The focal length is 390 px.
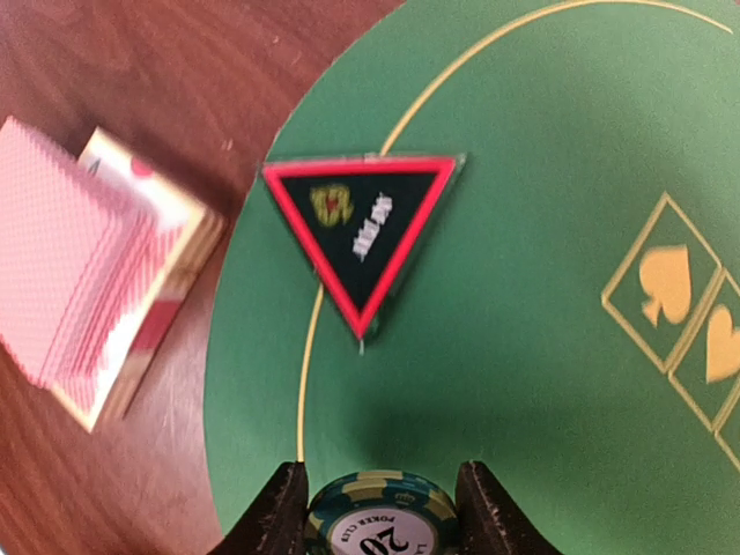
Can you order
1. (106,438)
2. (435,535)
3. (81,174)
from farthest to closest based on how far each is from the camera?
1. (106,438)
2. (81,174)
3. (435,535)

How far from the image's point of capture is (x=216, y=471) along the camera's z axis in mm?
122

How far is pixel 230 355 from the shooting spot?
125 mm

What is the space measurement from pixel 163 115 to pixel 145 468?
0.469 feet

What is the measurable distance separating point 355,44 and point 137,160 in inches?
3.59

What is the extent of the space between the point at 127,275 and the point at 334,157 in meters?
0.08

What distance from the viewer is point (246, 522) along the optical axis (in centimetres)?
6.4

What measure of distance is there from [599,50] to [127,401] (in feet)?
0.79

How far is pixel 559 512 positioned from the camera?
0.383 feet

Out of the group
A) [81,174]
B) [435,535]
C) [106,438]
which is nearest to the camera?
[435,535]

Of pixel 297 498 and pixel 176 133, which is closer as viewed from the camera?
pixel 297 498

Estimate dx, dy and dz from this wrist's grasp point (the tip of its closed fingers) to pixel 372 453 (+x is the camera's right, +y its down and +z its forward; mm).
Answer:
(-3, 5, 29)

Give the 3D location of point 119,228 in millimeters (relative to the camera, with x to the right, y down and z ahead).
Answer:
(-74, -14, 97)

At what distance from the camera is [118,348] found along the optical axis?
107 millimetres

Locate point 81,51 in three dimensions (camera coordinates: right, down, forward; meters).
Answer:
(-0.154, -0.117, 0.142)

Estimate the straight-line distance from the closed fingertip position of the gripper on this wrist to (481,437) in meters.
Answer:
0.04

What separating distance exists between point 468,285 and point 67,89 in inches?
8.27

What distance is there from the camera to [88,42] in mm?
142

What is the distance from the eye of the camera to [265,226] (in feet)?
0.42

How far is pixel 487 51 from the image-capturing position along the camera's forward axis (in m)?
0.13

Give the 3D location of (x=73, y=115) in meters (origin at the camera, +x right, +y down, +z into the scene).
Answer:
(-0.145, -0.077, 0.138)

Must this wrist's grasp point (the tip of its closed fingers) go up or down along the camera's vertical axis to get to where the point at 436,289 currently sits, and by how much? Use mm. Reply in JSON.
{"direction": "up", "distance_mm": 50}

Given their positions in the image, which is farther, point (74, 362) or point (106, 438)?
point (106, 438)

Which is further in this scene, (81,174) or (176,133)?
(176,133)

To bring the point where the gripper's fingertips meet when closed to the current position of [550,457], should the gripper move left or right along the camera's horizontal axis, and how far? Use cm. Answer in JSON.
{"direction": "right", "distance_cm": 6.0}

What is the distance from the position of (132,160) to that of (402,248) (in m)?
0.10

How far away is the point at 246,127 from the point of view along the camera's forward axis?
0.13m
